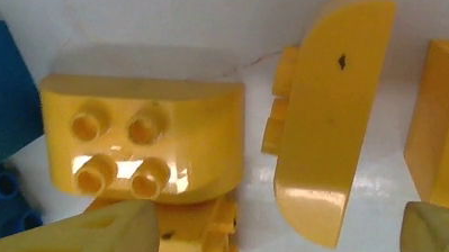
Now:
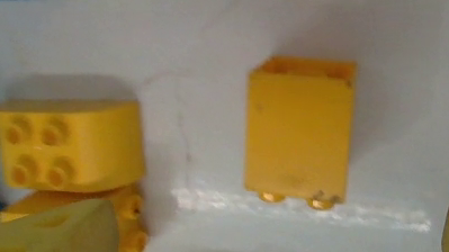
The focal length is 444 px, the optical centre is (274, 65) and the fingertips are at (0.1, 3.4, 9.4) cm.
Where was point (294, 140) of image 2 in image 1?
out of view
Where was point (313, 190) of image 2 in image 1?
out of view
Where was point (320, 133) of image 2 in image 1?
out of view
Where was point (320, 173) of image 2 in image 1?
out of view
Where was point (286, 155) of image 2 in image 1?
out of view
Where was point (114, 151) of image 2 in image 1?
[221, 150]
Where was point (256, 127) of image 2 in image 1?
out of view
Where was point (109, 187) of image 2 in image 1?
[212, 196]
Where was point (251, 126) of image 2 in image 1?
out of view
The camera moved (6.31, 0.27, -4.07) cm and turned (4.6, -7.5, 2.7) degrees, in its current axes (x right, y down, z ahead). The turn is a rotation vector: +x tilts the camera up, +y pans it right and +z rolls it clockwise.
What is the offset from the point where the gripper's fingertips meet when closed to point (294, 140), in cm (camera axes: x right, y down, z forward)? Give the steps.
Same point in image 1: out of view, so can't triangulate
Depth ≈ 13.1 cm
Right of the camera = (x - centre x) * depth / focal length = (294 - 274) * 13.1 / 444 = 0.6 cm
Down from the camera = (y - centre y) * depth / focal length = (140 - 65) * 13.1 / 444 = 2.2 cm
From the fingertips = (right, down, depth) - fingertips = (0.6, 2.2, 13.1) - (0.1, 3.4, 9.4) = (0.5, -1.2, 3.7) cm
Would the fingertips close on that exact spot? no
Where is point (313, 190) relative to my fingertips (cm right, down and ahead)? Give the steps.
Same point in image 1: out of view, so can't triangulate
Depth ≈ 13.3 cm
Right of the camera = (x - centre x) * depth / focal length = (313 - 274) * 13.3 / 444 = 1.2 cm
Down from the camera = (y - centre y) * depth / focal length = (190 - 65) * 13.3 / 444 = 3.7 cm
From the fingertips = (right, down, depth) - fingertips = (1.2, 3.7, 13.3) - (0.1, 3.4, 9.4) = (1.1, 0.3, 3.9) cm
Would the fingertips close on that exact spot? no
